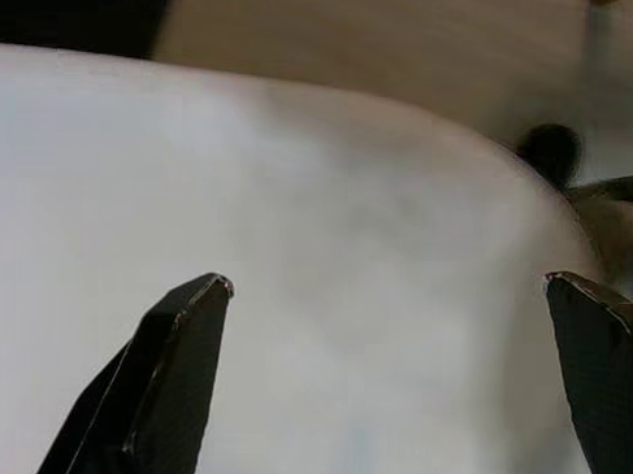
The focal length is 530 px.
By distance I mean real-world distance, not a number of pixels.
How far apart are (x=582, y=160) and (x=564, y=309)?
1.975 feet

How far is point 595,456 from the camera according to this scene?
0.086m

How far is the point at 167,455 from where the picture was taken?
0.255 feet

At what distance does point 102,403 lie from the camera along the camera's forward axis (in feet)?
0.241

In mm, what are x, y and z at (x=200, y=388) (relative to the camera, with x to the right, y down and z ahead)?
(-20, 26, 93)

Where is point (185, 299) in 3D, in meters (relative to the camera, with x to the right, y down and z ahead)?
(-0.022, 0.011, 0.093)

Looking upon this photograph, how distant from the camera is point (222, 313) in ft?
0.355

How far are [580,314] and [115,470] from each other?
0.080 metres

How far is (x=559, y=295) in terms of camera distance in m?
0.105

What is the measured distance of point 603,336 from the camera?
8.6 cm

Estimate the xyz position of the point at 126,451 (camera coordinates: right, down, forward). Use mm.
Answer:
(-24, 27, 68)

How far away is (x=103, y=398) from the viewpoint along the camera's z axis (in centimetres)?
7.4

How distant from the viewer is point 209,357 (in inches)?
3.89

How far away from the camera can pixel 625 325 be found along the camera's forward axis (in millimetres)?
80
